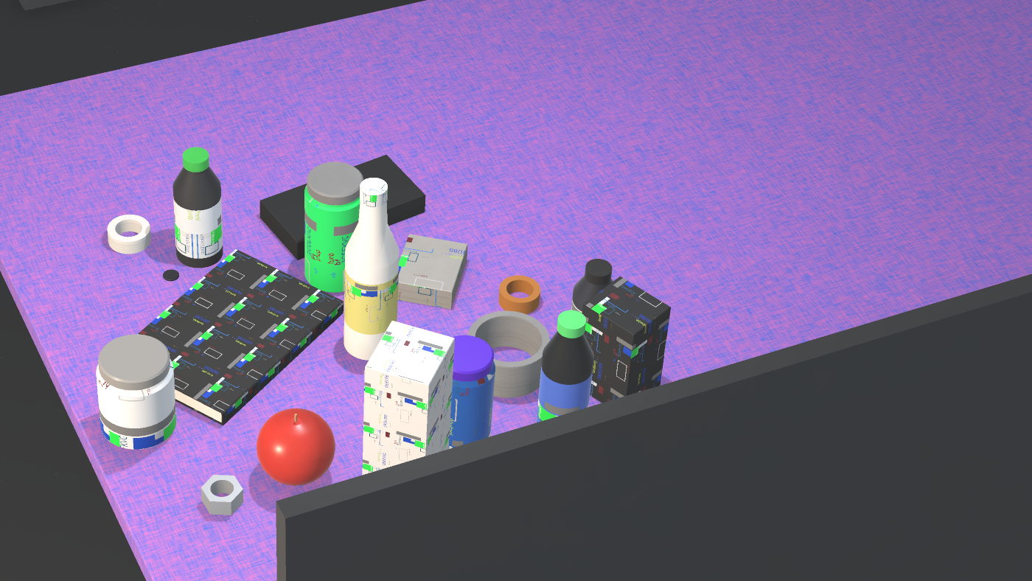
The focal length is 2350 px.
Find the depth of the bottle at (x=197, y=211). 2.72 m
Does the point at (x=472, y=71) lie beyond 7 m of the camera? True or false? false
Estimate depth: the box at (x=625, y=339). 2.56 m
